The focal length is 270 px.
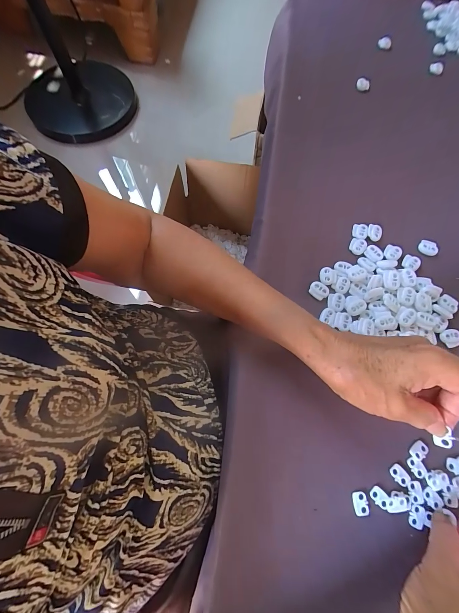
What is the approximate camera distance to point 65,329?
17.5 centimetres

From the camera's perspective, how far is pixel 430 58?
0.470 m

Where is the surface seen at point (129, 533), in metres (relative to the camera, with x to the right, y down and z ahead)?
(-0.077, 0.175, 0.208)

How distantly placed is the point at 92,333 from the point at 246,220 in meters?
0.693

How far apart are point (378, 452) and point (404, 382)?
110 mm

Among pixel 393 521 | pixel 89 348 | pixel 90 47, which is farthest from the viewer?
pixel 90 47

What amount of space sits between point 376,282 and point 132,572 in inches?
14.22

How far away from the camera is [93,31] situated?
1.120 meters

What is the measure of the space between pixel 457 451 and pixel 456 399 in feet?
0.310

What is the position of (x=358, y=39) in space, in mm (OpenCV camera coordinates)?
(326, -673, 681)

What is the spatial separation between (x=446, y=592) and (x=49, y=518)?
262 millimetres

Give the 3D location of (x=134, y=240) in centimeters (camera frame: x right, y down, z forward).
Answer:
(-8.9, -6.2, 25.3)

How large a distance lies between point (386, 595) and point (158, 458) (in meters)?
0.214

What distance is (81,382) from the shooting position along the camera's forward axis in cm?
17.1

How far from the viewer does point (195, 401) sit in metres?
0.280

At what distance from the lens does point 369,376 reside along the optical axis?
7.85 inches

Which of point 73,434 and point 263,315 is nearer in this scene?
point 73,434

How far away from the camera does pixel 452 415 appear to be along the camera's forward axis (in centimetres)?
21.7

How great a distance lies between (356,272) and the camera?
315 millimetres

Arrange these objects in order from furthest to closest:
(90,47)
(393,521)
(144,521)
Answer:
(90,47)
(393,521)
(144,521)

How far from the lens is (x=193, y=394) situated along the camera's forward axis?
282mm

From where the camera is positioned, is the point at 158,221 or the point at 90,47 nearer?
the point at 158,221

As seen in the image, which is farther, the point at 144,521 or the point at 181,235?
the point at 181,235
